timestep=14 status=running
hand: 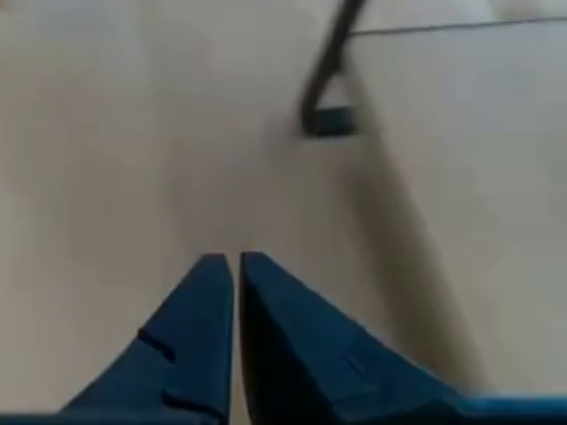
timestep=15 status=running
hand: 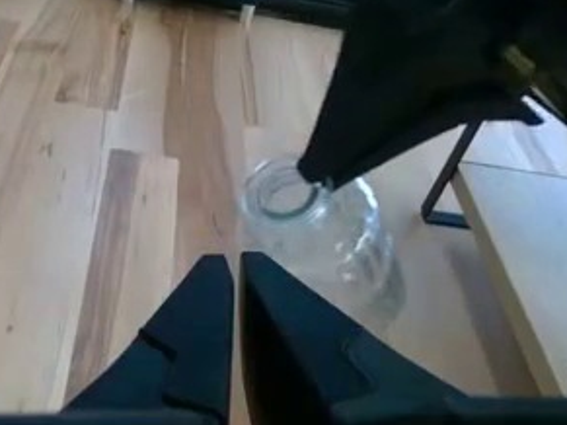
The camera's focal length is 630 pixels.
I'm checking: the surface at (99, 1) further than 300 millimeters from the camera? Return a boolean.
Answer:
True
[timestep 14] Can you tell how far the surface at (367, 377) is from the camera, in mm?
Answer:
67
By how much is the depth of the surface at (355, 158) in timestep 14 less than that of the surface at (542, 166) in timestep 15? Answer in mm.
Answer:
273
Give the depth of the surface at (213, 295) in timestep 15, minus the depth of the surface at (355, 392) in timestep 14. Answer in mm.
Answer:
22
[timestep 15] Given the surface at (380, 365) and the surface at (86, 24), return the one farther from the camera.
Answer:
surface at (86, 24)
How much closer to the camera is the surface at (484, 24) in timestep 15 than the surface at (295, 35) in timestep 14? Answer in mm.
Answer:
52
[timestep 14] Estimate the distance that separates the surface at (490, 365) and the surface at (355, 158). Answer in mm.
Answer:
96
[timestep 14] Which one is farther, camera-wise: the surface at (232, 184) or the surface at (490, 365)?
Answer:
surface at (232, 184)
